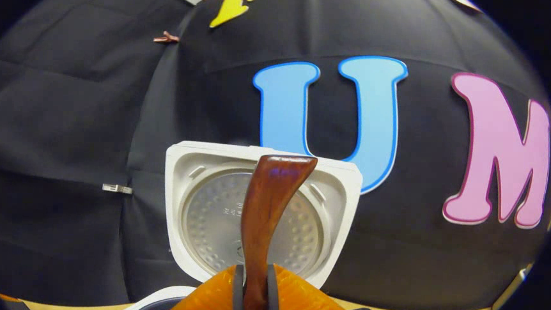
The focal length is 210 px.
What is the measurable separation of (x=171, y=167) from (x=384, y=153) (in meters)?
0.323

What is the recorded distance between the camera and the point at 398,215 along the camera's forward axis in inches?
11.95

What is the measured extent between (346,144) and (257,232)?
11.66 inches

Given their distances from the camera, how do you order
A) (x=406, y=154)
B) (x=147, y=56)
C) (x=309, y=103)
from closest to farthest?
(x=406, y=154) → (x=309, y=103) → (x=147, y=56)

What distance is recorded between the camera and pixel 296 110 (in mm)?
399

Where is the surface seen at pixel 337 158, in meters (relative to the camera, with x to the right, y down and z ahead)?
(0.114, 0.005, 0.360)

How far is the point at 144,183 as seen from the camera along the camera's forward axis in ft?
1.660

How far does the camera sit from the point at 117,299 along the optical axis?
334 mm

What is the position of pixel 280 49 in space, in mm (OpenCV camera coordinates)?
(19, -285, 427)

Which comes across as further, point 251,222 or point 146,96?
point 146,96

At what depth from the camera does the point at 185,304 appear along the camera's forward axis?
2.61 inches

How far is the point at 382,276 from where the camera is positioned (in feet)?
1.014

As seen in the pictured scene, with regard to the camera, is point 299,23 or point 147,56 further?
point 147,56

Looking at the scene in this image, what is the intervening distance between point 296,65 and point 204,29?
0.458 meters

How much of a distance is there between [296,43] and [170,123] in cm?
46.9

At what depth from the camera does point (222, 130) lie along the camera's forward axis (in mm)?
502

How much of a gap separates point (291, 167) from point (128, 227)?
581 millimetres

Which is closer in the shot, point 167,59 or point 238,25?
point 238,25

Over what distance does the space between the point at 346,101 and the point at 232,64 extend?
0.326 meters

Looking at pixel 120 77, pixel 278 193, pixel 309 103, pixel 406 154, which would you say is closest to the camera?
pixel 278 193

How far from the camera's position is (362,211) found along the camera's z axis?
340 millimetres

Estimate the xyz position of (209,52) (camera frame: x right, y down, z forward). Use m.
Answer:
(-0.195, -0.377, 0.548)

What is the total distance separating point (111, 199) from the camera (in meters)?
0.427
